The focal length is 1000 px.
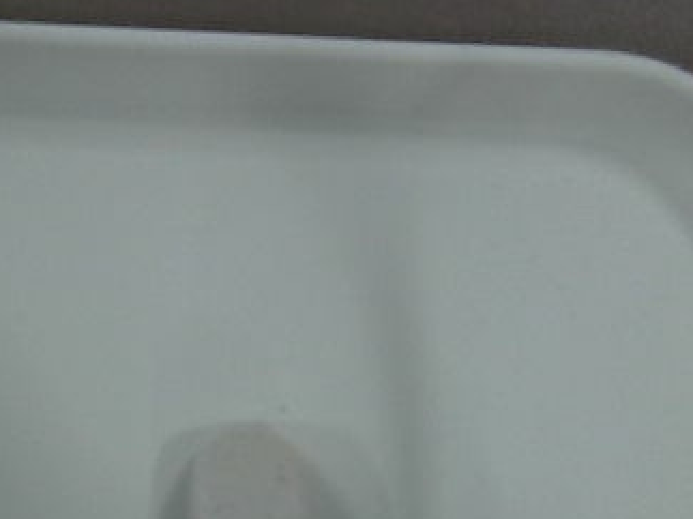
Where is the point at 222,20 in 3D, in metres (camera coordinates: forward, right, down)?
(0.166, -0.020, -0.039)

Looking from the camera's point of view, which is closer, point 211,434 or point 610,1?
point 211,434

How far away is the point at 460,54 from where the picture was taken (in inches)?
6.08

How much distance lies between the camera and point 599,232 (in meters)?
0.167

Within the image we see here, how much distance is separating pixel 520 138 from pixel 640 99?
18mm

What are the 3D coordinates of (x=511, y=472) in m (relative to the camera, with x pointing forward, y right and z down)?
(0.158, 0.026, 0.033)

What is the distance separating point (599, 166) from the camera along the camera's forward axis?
0.167 meters

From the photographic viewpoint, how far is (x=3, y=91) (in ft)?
0.500

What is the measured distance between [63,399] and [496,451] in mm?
68

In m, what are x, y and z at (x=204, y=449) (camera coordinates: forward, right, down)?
(0.150, -0.022, 0.029)

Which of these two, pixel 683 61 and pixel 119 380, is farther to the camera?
pixel 683 61

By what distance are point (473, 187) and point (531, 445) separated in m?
0.042

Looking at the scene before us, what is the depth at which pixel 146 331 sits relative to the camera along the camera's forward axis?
0.153 meters

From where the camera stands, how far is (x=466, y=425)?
6.22 inches

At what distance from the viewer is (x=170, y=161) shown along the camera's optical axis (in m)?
0.159

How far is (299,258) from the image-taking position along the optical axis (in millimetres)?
159

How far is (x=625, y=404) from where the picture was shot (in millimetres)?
162

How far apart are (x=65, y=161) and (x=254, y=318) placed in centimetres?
3.9

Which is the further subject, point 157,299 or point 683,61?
point 683,61

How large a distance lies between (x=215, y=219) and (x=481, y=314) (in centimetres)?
4.5
